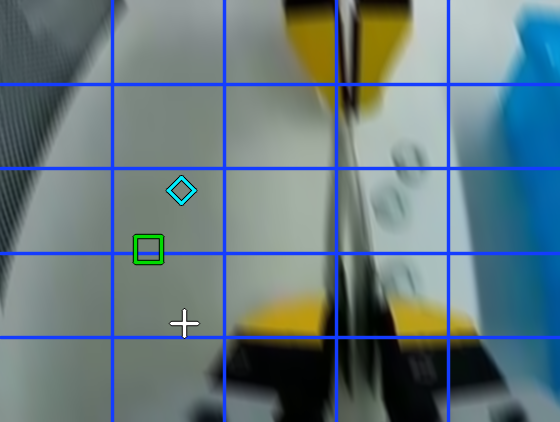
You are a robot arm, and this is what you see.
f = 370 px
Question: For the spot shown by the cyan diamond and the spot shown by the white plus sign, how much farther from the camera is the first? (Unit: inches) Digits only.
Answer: 0.9

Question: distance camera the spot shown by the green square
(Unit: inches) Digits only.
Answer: 5.9

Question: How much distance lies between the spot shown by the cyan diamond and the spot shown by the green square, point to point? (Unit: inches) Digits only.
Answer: 1.2

